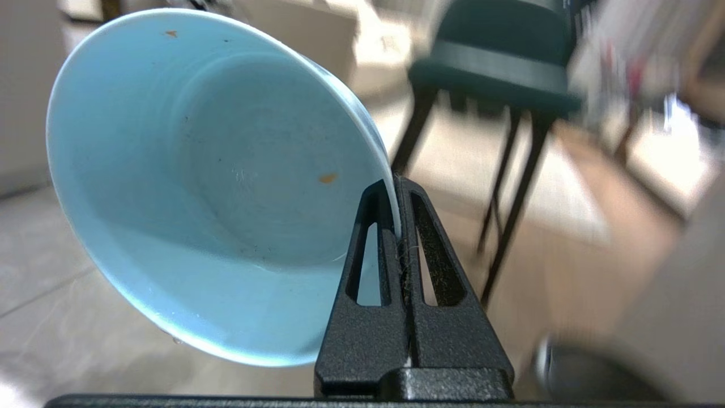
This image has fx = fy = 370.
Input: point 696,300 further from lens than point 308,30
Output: no
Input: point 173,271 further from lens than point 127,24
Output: yes
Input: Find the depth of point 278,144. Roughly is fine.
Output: 0.16 meters
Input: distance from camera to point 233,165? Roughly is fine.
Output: 0.16 meters
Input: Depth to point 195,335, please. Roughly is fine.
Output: 0.15 meters
